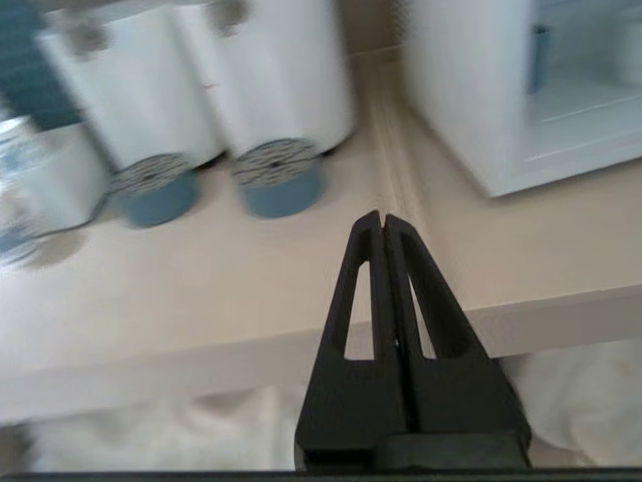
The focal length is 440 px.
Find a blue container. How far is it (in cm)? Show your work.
Pixel: (155, 189)
Edge pixels: (120, 208), (192, 172)
Span in the image = √((192 − 120)² + (208 − 172)²) = 80 px
True span ≈ 10.9 cm
Depth = focal length × true span / span in the image = 440 × 10.9 / 80 = 60.0 cm
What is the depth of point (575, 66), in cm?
60.5
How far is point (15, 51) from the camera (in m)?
0.63
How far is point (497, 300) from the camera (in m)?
0.41
